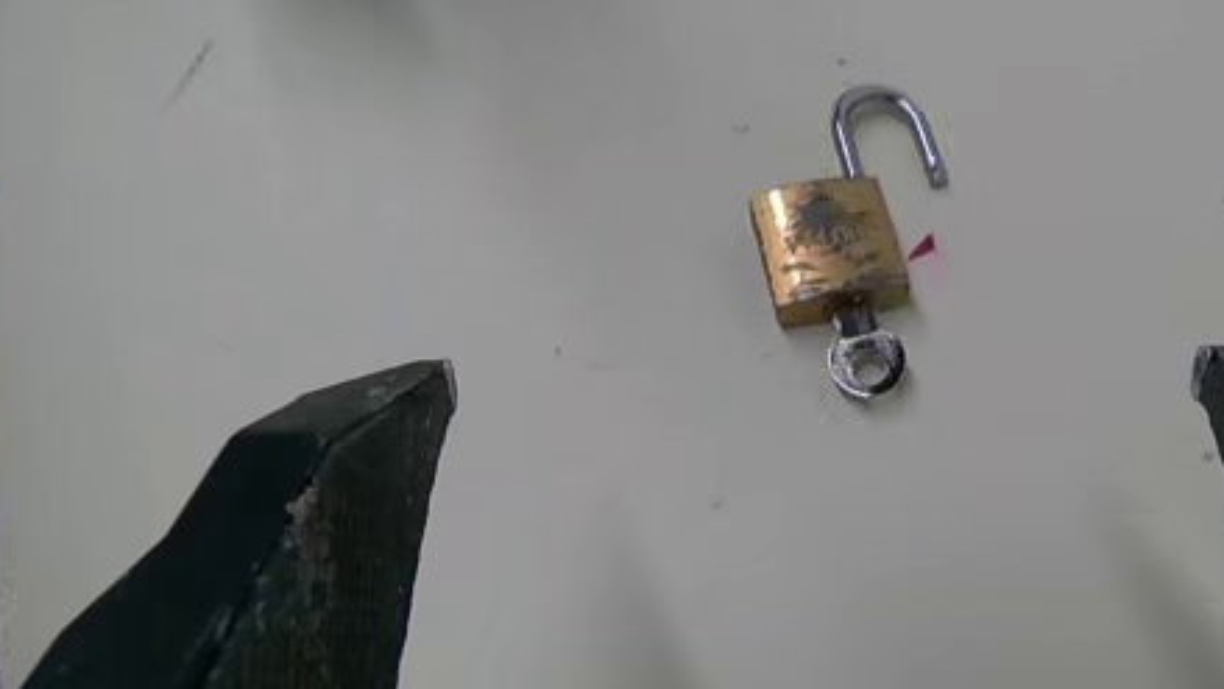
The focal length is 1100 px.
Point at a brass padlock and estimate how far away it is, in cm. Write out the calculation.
Position in the image: (826, 235)
Opposite edges: (753, 216), (900, 249)
Size in pixels = sqrt((900 - 753)^2 + (249 - 216)^2) = 151 px
Real size ≈ 2.5 cm
Distance from the camera = focal length * real size / size in pixels = 1100 * 2.5 / 151 = 18.2 cm
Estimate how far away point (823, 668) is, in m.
0.157
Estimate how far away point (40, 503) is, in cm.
17.6
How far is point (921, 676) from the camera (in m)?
0.156
